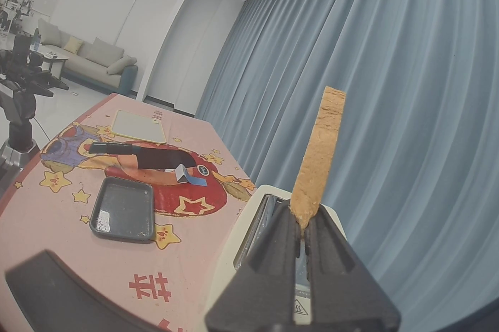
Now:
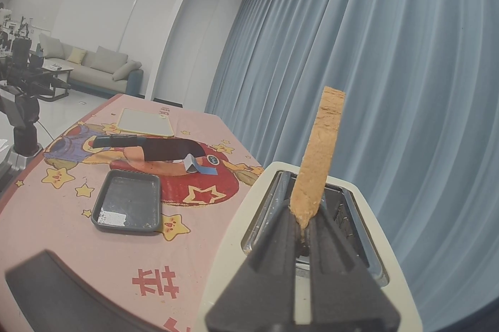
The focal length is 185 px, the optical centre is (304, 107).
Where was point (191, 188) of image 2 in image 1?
[182, 198]
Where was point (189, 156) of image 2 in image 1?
[180, 166]
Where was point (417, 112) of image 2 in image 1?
[404, 135]
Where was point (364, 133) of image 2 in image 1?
[351, 151]
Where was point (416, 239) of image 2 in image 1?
[395, 257]
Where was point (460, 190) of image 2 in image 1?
[440, 212]
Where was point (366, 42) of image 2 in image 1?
[360, 62]
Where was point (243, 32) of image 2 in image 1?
[241, 38]
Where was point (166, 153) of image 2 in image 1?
[159, 162]
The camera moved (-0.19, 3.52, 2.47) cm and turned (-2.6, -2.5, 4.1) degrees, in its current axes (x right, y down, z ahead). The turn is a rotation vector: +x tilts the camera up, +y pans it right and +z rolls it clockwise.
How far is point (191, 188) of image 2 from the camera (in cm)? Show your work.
Match in image 1: (182, 198)
Lens distortion: too large to triangulate
Estimated depth ~ 34.1 cm
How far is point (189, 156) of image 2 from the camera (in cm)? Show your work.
Match in image 1: (180, 166)
Lens distortion: too large to triangulate
Estimated depth ~ 42.5 cm
